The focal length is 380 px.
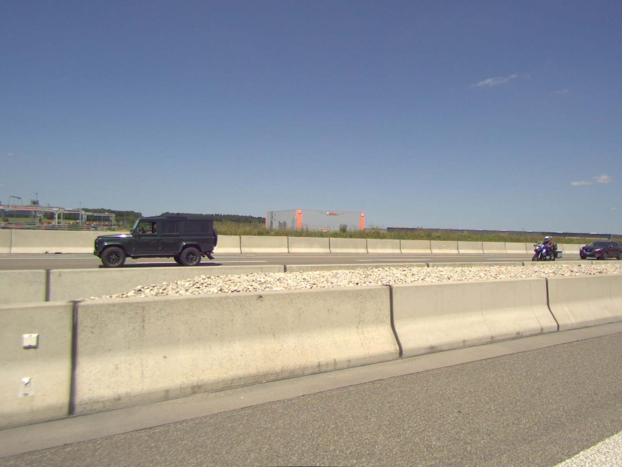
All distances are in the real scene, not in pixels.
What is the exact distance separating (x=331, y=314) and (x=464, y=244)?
34915 mm

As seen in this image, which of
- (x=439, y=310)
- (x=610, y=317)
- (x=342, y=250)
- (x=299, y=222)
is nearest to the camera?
(x=439, y=310)

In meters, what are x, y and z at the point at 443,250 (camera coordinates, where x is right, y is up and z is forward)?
(12.00, -1.45, 34.66)

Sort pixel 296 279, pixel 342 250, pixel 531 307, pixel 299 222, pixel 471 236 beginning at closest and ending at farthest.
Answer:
pixel 296 279, pixel 531 307, pixel 342 250, pixel 299 222, pixel 471 236

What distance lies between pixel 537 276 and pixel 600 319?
1927 mm

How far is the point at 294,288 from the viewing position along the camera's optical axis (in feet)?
14.3

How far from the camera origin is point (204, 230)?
15.8 metres

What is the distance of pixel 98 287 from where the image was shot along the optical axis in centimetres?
537

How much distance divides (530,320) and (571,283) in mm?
1609

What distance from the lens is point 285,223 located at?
32.4 metres

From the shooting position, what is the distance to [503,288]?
6.12 m

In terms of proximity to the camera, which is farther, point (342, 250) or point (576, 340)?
point (342, 250)

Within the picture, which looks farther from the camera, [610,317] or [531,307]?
[610,317]

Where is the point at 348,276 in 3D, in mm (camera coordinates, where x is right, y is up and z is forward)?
(597, -665, 6168)

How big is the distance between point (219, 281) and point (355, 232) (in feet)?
96.4

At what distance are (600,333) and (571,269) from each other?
9.66 ft

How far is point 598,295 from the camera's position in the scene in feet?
24.9

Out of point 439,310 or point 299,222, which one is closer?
point 439,310

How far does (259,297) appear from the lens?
13.4 ft

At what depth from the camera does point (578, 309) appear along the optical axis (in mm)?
7046

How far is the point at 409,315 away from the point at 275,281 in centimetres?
191

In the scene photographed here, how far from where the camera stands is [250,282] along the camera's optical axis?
17.4ft

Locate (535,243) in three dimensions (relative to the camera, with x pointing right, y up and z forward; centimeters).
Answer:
(2465, -104, 4212)
